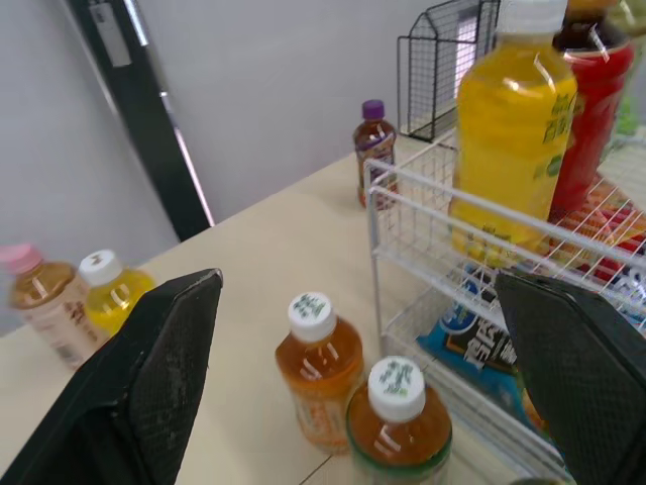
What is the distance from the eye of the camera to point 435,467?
0.716 feet

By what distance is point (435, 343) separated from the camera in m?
0.359

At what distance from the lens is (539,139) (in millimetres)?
201

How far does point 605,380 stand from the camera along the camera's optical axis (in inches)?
2.54

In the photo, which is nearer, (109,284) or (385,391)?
(385,391)

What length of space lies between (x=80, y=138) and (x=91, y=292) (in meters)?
0.381

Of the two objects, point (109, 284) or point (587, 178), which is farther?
point (109, 284)

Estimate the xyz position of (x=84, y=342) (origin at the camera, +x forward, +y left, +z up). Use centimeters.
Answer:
(40.9, 24.7, -9.9)

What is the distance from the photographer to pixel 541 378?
8.2cm

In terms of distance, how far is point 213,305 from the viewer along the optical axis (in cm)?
9.6

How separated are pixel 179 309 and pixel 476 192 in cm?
20.6

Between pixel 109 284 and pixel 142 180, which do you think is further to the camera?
pixel 142 180

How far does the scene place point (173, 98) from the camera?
0.676m

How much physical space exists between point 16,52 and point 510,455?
2.330ft

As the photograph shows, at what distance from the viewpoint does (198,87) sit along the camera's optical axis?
27.33 inches

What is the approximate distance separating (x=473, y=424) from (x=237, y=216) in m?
0.454

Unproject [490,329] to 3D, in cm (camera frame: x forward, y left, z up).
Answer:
(31.4, -13.0, -6.6)

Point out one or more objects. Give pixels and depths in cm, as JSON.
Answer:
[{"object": "purple-capped bottle", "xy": [374, 152], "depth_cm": 54.0}]
